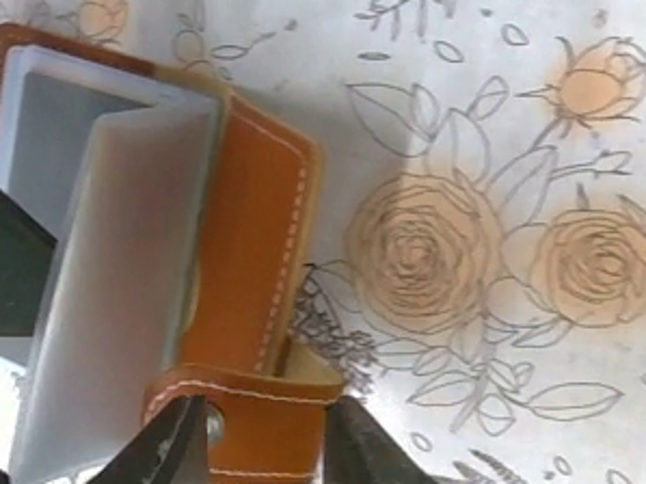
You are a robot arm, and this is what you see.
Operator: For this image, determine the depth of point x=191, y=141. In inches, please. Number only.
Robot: 8.9
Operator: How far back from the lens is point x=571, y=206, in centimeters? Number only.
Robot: 20.9
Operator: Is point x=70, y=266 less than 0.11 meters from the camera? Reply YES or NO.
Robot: NO
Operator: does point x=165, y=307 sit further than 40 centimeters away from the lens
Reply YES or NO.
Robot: NO
